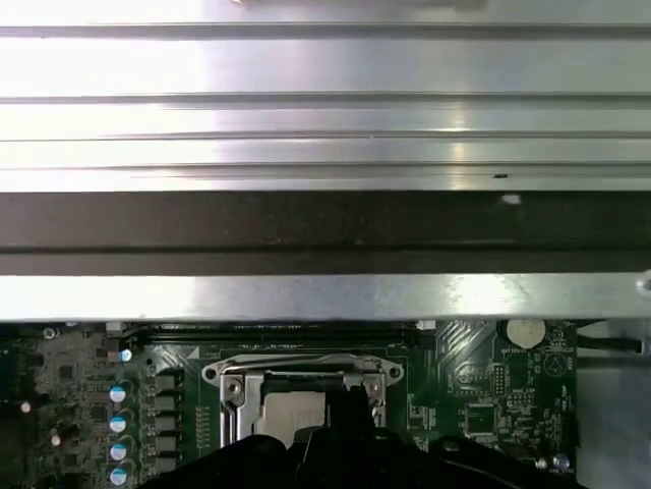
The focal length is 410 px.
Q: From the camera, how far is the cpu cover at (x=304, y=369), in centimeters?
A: 20.4
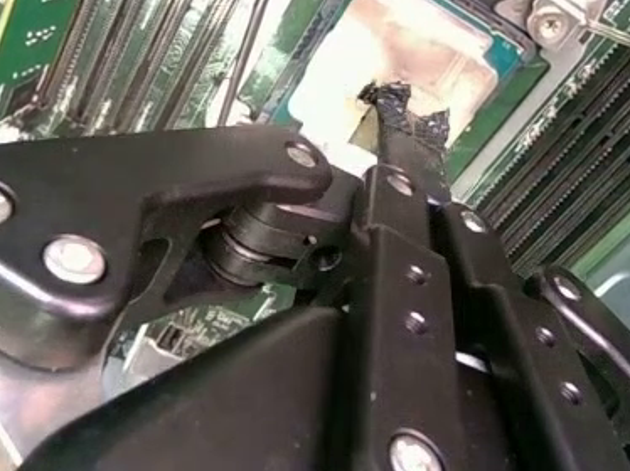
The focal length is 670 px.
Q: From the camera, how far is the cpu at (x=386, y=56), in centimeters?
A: 16.1
